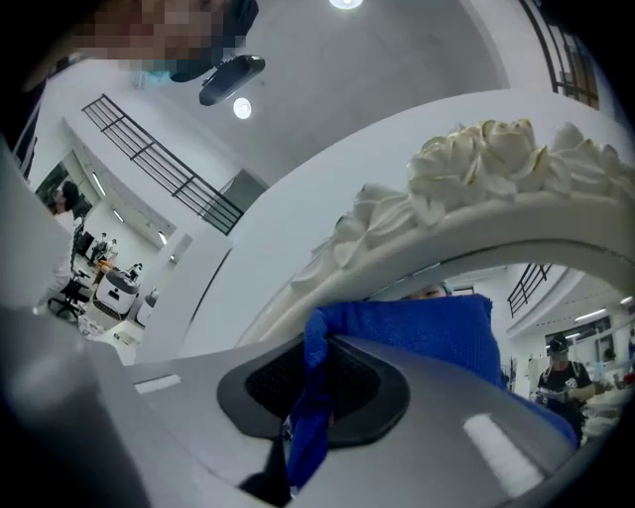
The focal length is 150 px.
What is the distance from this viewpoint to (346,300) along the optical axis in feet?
0.357

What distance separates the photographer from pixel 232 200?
341.2cm

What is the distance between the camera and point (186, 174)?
259.1 cm

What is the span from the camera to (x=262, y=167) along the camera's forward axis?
145.57 inches

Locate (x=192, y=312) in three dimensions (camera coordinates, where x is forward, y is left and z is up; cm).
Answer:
(76.4, 79.1, -34.8)

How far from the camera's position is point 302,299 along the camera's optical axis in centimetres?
11.5

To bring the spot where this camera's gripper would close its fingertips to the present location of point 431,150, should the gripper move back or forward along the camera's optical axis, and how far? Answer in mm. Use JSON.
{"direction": "back", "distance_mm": 31}

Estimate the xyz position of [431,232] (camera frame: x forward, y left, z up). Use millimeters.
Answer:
(77, -68, 15)

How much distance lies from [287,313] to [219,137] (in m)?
4.981

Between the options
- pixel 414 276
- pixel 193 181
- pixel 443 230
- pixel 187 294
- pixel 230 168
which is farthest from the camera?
pixel 230 168

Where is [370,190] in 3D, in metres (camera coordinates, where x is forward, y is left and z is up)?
(0.100, -0.038, 0.048)

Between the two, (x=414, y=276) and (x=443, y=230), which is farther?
(x=414, y=276)

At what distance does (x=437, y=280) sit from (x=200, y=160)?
477.0 centimetres

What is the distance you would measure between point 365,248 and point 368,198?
36 mm

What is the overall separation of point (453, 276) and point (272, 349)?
14.2cm

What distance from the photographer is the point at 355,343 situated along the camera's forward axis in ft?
0.278

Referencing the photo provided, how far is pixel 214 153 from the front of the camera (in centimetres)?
310.3

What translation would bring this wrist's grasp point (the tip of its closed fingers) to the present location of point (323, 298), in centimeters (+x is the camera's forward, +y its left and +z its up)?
(0.2, -1.2, 2.3)

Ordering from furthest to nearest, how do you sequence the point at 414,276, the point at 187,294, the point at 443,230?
1. the point at 187,294
2. the point at 414,276
3. the point at 443,230

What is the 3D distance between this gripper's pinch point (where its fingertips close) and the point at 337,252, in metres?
0.061

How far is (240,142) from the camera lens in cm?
310.9

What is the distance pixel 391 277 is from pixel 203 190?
428.8 cm

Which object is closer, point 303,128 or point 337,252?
point 337,252

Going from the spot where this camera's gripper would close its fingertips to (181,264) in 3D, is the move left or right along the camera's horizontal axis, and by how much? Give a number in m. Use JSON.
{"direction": "left", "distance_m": 0.864}

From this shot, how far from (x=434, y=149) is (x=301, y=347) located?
161mm

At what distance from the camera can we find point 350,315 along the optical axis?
10.0 centimetres

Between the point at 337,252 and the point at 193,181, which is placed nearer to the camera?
the point at 337,252
